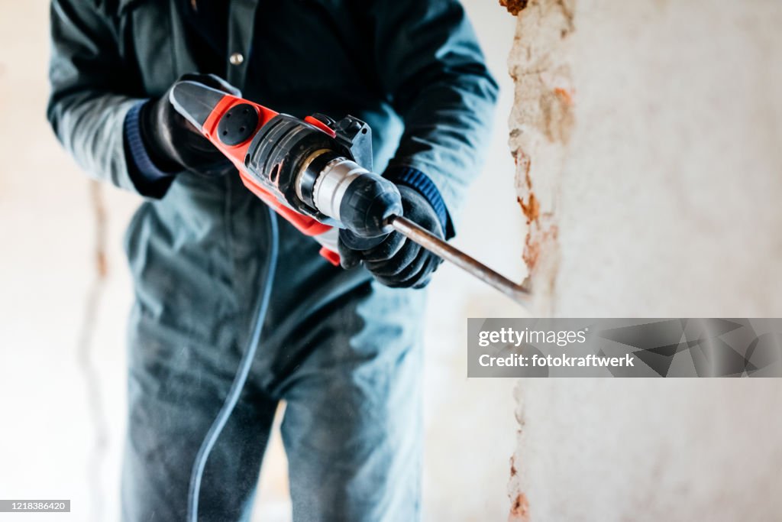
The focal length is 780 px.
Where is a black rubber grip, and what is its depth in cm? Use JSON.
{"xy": [369, 205], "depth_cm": 68.7}
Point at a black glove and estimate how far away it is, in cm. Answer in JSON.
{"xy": [399, 248], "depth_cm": 78.6}
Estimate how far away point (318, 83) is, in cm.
95.6
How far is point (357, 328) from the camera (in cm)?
94.3
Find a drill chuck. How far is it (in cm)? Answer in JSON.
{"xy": [349, 193], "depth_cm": 69.7}
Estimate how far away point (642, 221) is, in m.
0.789
